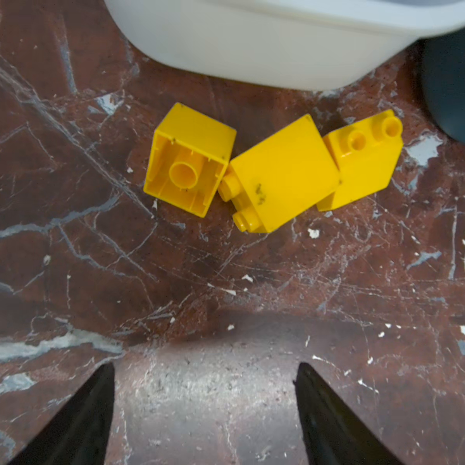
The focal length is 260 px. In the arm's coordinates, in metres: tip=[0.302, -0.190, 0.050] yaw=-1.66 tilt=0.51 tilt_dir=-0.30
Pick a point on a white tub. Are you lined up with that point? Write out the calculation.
White tub: pixel (294, 44)
Spot straight below the gripper: (194, 338)
Offset right in the image ≈ 0.030 m
Offset up in the image ≈ 0.110 m
Image right, in the arm's axes = (cos(yaw), sin(yaw)) = (cos(-1.66), sin(-1.66)) = (-0.089, -0.996)
Image up, in the arm's axes = (-sin(yaw), cos(yaw)) = (0.996, -0.089)
Move = offset right * image right + offset up * image up = 0.030 * (-0.089, -0.996) + 0.110 * (0.996, -0.089) = (0.107, -0.040) m
New position = tip + move = (0.302, -0.190) + (0.107, -0.040) = (0.409, -0.230) m
Distance to move = sqrt(0.107^2 + (-0.040)^2) = 0.114 m
Lined up (within 0.02 m)? 0.114 >= 0.02, so no
